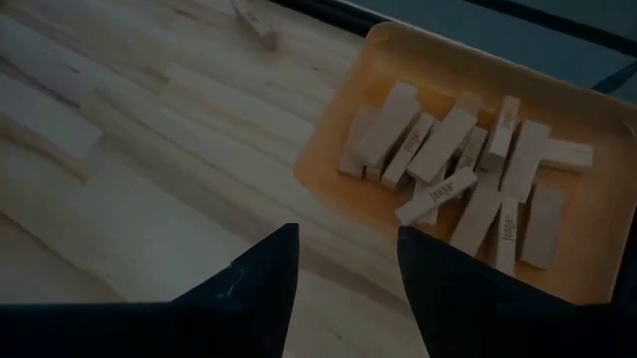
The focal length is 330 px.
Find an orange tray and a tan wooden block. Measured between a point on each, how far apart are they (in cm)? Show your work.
Orange tray: at (408, 55), depth ≈ 34.0 cm
Tan wooden block: at (531, 144), depth ≈ 29.8 cm
Offset across the image ≈ 14.3 cm
Depth offset = 34.0 − 29.8 = 4.2 cm
Straight-line distance = √(offset across the image² + depth offset²) = √(14.3² + 4.2²) = 14.9 cm
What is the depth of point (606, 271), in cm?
25.4
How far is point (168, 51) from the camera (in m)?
0.411
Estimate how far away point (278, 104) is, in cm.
37.2
